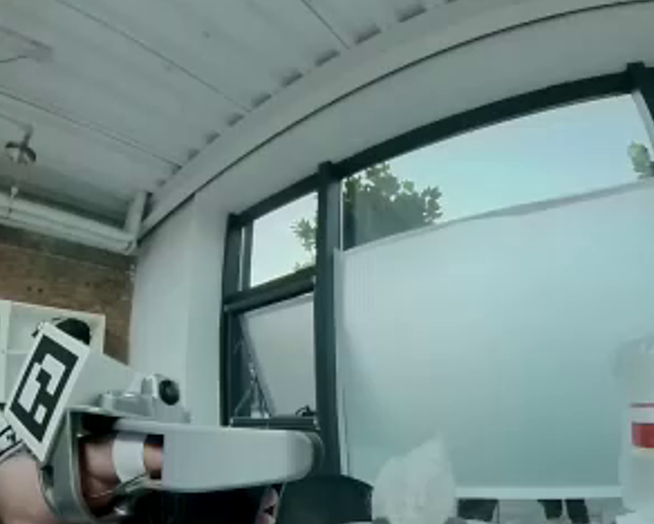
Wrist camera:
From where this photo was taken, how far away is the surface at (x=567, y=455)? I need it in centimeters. It's about 89.9 cm away.
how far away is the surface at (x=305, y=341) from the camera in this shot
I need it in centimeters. Looks like 195.5 cm.
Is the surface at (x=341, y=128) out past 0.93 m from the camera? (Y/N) Y
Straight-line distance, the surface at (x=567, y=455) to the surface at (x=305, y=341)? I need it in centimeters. Best guess: 148.5 cm.
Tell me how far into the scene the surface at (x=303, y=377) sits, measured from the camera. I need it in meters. Its depth is about 1.897 m.
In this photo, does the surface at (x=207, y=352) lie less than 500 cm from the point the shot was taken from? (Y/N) Y
